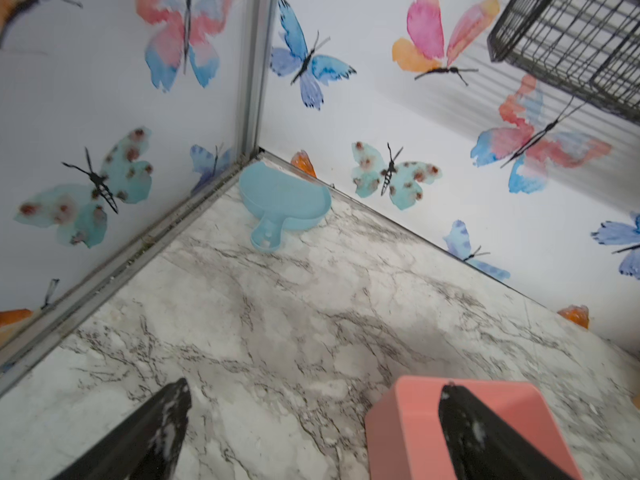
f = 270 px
Give me the in-plane correction for aiming the gripper at the salmon-pink storage box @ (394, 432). (in inches) Format: JSON Positive means left and down.
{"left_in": -2.5, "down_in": 5.1}
What's the z-distance of the salmon-pink storage box from the camera, in inches? Format: JSON
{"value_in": 8.3}
